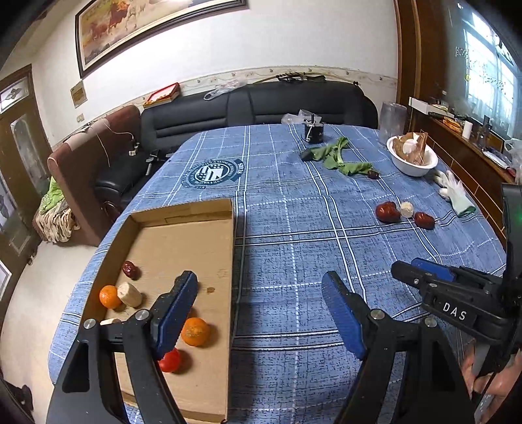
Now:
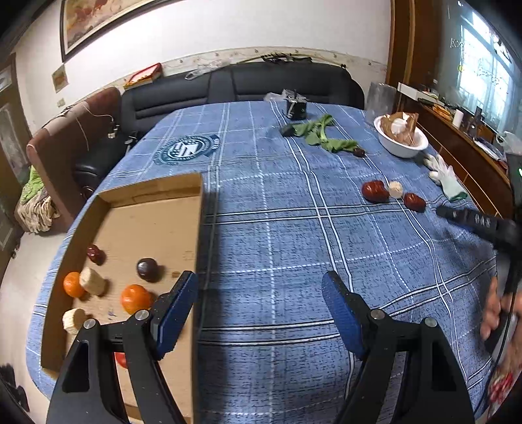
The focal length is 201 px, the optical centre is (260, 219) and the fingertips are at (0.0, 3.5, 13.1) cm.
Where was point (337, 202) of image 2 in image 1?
[353, 223]
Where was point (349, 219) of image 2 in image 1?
[364, 239]
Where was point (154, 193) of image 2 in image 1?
[186, 215]
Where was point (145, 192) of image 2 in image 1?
[178, 214]
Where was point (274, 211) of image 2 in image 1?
[297, 234]
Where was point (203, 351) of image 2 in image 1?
[235, 356]
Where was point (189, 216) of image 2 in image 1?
[221, 237]
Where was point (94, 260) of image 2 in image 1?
[130, 275]
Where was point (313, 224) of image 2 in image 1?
[331, 245]
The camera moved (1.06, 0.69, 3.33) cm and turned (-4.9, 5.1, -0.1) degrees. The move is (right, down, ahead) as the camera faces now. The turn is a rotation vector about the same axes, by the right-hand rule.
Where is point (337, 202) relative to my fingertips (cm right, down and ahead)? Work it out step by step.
Same point in image 1: (353, 223)
Lens distortion: small
With the camera's turn undone = (353, 223) rotated by (4.9, -5.1, 0.1) degrees = (332, 206)
Disparity in x = 332 - 337 = -5 px, too small to triangulate
Estimated depth ≈ 28.3 cm
Right of the camera ≈ 11.5 cm
Down from the camera ≈ -2.6 cm
Offset = (right, down, depth) - fingertips = (11.5, -2.6, 28.3) - (0.0, 3.5, 13.1) = (11.5, -6.1, 15.2) cm
Between the fingers? no
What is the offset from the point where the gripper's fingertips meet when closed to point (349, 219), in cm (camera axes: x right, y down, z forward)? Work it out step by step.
Same point in image 1: (364, 239)
Lens distortion: too large to triangulate
Estimated depth ≈ 26.1 cm
Right of the camera ≈ 12.5 cm
Down from the camera ≈ 0.0 cm
Offset = (right, down, depth) - fingertips = (12.5, 0.0, 26.1) - (0.0, 3.5, 13.1) = (12.5, -3.5, 13.0) cm
Between the fingers? no
